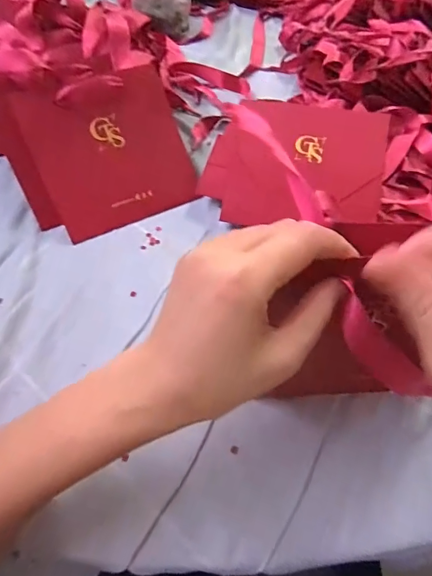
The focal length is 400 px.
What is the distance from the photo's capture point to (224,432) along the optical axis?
279mm

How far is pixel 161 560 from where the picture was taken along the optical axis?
0.793 ft

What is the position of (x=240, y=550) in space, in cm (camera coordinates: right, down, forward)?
(1.5, 15.7, 24.4)

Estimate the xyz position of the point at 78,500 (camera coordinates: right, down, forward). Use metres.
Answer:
(-0.085, 0.132, 0.256)

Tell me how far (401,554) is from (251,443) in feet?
0.369

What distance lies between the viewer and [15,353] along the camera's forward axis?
31.3cm

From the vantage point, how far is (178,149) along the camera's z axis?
411 millimetres

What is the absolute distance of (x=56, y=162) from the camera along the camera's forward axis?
37.8cm

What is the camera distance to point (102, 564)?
23.9cm

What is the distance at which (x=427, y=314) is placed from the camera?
15.3cm

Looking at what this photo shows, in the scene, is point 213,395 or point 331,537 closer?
point 213,395

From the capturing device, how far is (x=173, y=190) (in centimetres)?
40.8

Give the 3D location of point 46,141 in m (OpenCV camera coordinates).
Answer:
(-0.157, -0.137, 0.374)

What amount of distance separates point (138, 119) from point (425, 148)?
0.306 m

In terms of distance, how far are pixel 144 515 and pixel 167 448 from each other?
0.134ft

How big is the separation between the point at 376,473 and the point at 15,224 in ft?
1.221

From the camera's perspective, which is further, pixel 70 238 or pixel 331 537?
pixel 70 238

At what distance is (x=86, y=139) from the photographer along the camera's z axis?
1.246 feet

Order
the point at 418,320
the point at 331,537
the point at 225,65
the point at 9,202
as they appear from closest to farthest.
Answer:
1. the point at 418,320
2. the point at 331,537
3. the point at 9,202
4. the point at 225,65

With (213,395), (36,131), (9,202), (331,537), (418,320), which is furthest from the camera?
(9,202)

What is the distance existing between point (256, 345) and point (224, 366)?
0.055ft

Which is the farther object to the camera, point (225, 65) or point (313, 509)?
point (225, 65)

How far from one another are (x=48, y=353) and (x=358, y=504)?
0.821 feet
